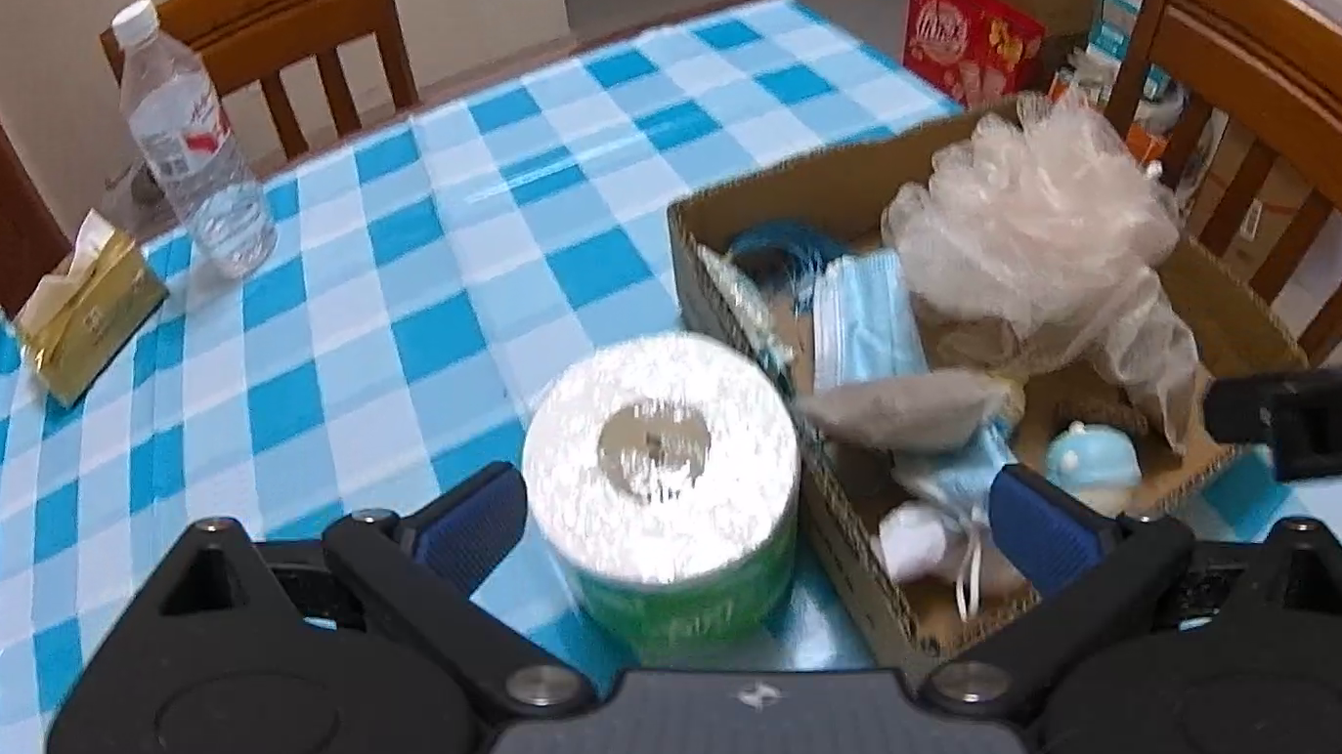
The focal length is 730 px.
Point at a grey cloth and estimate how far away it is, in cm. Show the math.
Location: (894, 409)
Endpoints: (902, 375), (912, 453)
Size in pixels = sqrt((912 - 902)^2 + (453 - 375)^2) = 79 px
Real size ≈ 3.2 cm
Distance from the camera = focal length * real size / size in pixels = 730 * 3.2 / 79 = 29.6 cm
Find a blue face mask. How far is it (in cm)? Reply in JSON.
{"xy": [865, 316], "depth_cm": 35.5}
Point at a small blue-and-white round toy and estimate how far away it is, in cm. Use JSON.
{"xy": [1095, 458], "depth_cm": 28.6}
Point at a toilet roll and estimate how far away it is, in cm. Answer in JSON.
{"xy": [660, 473], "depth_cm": 24.1}
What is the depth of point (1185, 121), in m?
0.668
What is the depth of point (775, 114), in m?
0.560
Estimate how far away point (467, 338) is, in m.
0.412
